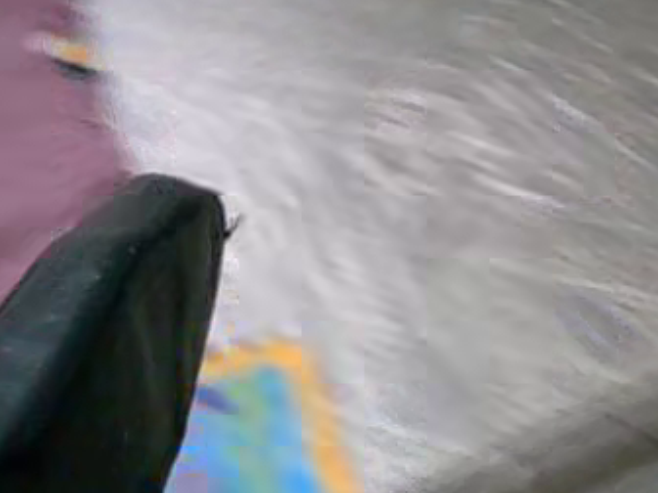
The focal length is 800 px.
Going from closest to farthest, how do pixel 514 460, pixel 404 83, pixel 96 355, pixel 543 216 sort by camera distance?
pixel 96 355 → pixel 514 460 → pixel 543 216 → pixel 404 83

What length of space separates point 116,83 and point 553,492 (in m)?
0.665

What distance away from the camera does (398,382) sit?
535 millimetres

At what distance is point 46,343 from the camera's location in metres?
0.067

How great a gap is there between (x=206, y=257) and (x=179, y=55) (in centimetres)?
91.3

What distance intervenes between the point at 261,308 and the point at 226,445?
11.3 centimetres

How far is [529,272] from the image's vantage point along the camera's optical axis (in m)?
0.607

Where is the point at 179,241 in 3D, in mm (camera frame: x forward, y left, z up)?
(87, 16, 1)

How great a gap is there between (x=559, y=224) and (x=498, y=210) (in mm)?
54

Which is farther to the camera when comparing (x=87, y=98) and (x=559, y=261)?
(x=87, y=98)

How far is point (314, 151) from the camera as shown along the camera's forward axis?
746 mm

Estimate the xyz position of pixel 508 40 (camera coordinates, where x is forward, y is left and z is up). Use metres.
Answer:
(0.882, -0.206, 0.237)

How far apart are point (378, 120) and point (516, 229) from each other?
0.686 feet

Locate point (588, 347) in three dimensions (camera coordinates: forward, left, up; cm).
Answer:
(56.6, -18.7, -7.3)

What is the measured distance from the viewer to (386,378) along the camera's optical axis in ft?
1.756

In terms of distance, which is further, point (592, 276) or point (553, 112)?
point (553, 112)

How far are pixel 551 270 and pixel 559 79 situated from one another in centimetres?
29.1

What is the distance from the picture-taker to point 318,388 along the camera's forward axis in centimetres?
52.8

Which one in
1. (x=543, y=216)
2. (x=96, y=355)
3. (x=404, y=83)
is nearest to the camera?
(x=96, y=355)

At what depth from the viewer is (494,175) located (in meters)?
0.678

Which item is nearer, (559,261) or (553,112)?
(559,261)

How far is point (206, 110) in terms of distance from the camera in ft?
2.799

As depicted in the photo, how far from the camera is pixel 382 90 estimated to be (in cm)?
81.9
